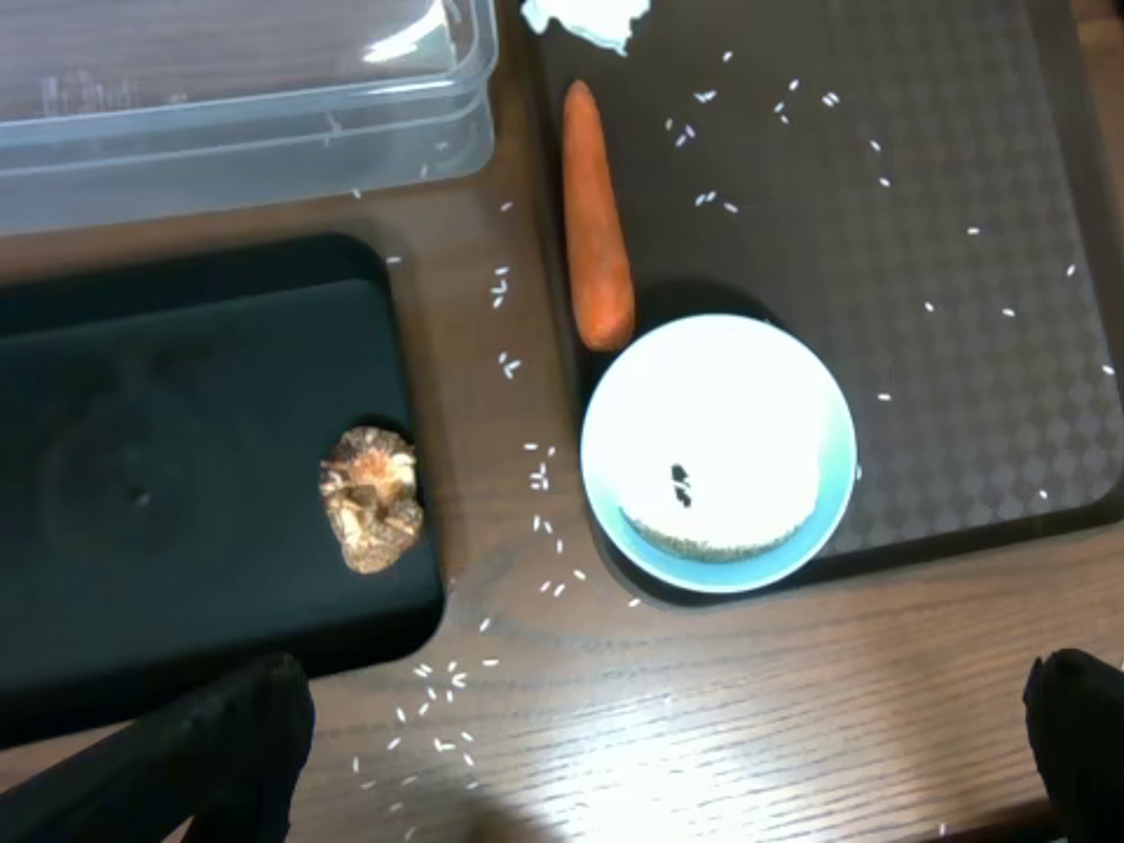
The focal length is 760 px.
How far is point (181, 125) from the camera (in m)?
0.274
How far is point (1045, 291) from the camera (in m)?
0.402
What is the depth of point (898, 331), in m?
0.391
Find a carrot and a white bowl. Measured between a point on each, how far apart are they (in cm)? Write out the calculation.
Carrot: at (591, 221), depth ~ 35.6 cm
White bowl: at (717, 387), depth ~ 35.6 cm
Gap across the image ~ 9.8 cm
Depth gap = 35.6 - 35.6 = 0.0 cm
Straight-line distance = sqrt(gap across the image**2 + depth gap**2) = sqrt(9.8**2 + 0.0**2) = 9.8 cm
